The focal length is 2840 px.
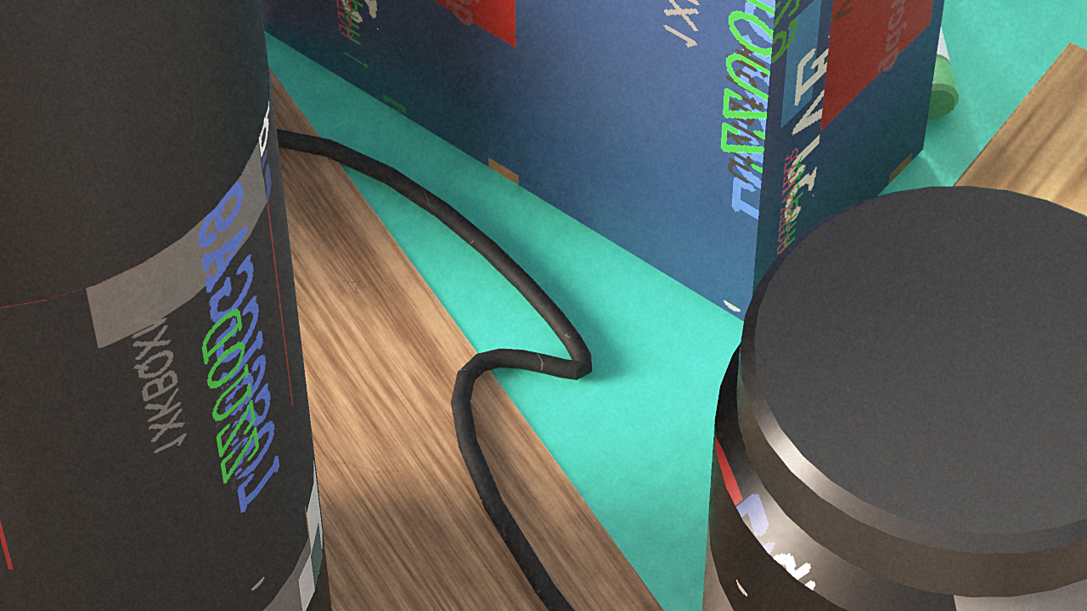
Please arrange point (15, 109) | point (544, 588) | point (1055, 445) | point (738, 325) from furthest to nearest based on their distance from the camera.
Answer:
point (738, 325), point (544, 588), point (1055, 445), point (15, 109)

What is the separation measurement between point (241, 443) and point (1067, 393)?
0.121 meters

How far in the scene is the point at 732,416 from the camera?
1.415 feet

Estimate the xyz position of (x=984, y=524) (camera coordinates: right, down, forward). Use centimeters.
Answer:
(6.2, 3.1, 39.7)

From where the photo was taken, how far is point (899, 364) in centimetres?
41.5

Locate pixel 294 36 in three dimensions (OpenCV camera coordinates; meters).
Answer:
(-0.053, -0.057, 0.603)

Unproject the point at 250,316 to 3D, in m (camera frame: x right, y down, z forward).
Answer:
(-0.041, 0.002, 0.403)

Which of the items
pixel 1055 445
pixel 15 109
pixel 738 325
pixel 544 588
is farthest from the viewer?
pixel 738 325

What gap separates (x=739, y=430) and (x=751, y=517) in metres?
0.015

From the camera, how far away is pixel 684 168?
1.766 feet

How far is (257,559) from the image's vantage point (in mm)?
441

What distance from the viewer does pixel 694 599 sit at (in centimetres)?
51.8

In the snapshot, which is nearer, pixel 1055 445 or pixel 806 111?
pixel 1055 445

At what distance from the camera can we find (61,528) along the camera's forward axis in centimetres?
40.7

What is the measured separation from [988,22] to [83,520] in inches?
10.88

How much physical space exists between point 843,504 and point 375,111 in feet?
0.724

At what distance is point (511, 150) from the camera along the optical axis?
1.885ft

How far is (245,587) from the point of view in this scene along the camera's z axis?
0.442m

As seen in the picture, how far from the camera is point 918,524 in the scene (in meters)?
0.397

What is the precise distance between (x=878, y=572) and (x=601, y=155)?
166 millimetres

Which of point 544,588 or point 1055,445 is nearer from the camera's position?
point 1055,445

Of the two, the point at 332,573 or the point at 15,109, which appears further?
the point at 332,573

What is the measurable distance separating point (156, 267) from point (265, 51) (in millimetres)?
35
